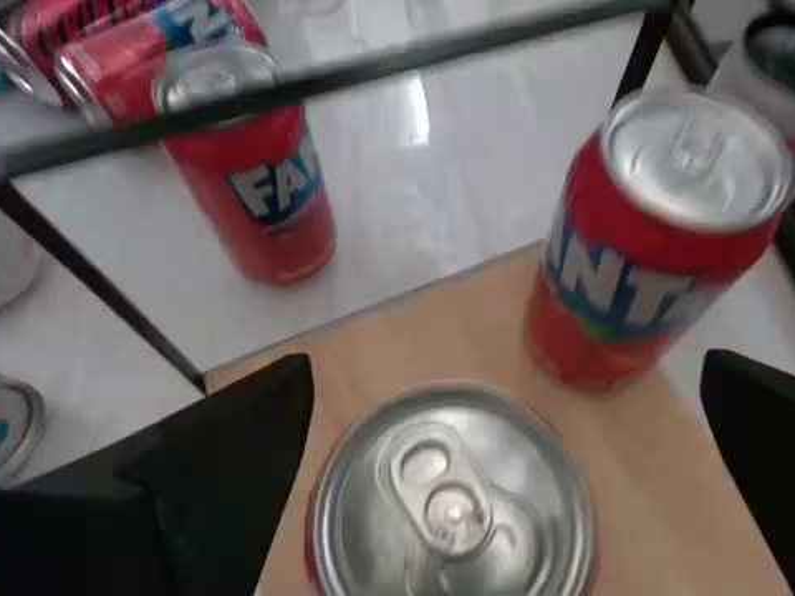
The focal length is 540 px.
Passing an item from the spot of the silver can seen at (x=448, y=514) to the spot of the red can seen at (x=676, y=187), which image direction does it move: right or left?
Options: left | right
right
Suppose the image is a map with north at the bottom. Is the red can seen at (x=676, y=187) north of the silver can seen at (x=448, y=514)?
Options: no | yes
no
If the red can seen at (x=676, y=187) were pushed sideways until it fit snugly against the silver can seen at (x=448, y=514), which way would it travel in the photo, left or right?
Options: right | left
left
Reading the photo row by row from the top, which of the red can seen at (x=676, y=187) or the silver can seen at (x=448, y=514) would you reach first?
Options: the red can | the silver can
the red can
